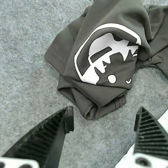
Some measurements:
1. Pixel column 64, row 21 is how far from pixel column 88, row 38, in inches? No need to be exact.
They're about 3 in apart.
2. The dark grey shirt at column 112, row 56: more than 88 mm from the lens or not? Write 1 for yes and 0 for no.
1
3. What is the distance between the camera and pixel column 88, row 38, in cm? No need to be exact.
It's 19 cm away.
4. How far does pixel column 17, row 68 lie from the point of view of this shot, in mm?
231 mm, roughly.
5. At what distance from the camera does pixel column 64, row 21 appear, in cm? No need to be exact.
Somewhere near 24 cm.
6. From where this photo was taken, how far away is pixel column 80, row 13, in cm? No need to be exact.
Pixel column 80, row 13 sits about 24 cm away.
